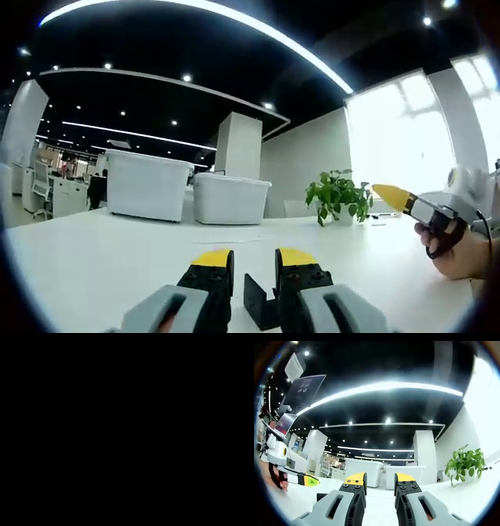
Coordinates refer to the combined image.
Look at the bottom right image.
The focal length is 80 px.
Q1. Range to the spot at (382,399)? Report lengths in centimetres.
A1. Maybe 246 centimeters.

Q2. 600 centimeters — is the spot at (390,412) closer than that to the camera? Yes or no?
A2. Yes.

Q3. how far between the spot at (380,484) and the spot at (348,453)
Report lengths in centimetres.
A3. Best guess: 516 centimeters.

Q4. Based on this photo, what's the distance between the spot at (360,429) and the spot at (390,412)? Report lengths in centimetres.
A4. Around 178 centimeters.

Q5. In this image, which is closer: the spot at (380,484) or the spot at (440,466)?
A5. That's the spot at (380,484).

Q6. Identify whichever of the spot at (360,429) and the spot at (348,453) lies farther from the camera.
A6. I think the spot at (348,453).

